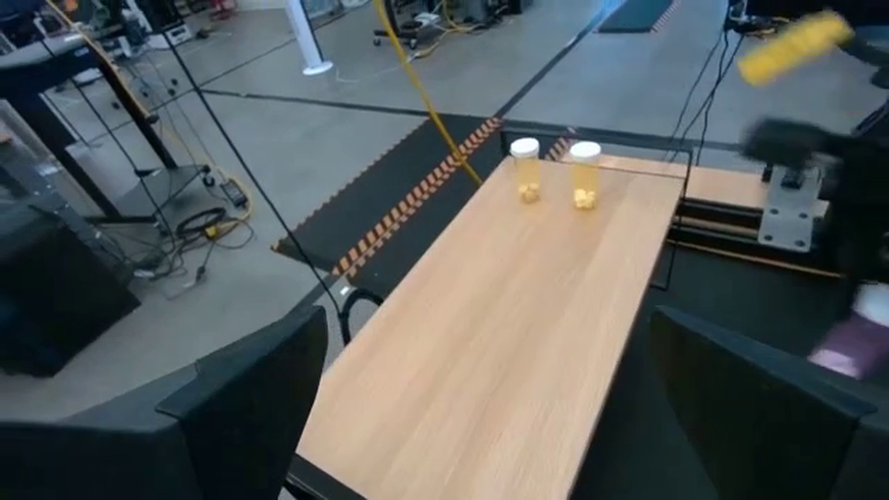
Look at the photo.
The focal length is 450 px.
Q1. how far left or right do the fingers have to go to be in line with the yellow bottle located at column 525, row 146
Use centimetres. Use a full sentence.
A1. Taken left-right from the claw, the yellow bottle located at column 525, row 146 is located 6.3 cm right.

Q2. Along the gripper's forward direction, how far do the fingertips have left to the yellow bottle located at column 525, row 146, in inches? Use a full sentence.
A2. The forward distance from the fingertips along the approach axis to the yellow bottle located at column 525, row 146 is 13.5 in.

